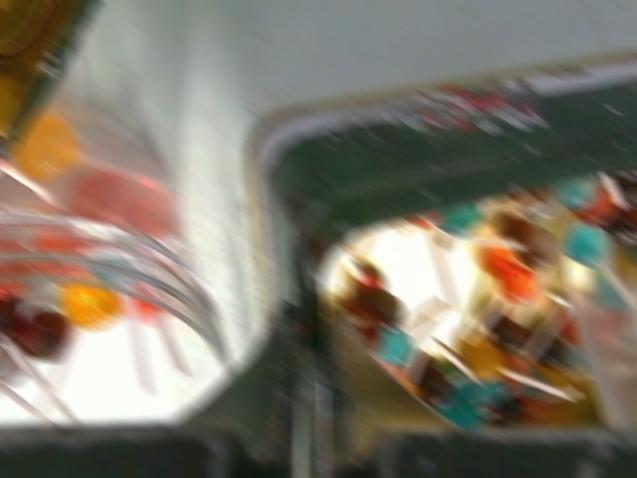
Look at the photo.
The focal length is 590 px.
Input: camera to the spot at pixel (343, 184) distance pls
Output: 13.1 centimetres
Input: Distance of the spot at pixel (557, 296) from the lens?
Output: 22.9 centimetres
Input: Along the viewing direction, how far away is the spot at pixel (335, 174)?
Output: 13.5 centimetres
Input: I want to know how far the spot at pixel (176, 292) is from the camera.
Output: 15.4 centimetres
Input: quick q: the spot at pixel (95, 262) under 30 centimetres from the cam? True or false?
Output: True
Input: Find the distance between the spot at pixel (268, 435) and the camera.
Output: 7.1 centimetres
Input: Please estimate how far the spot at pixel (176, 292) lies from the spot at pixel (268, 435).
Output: 8.9 centimetres
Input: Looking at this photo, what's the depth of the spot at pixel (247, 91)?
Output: 15.1 centimetres
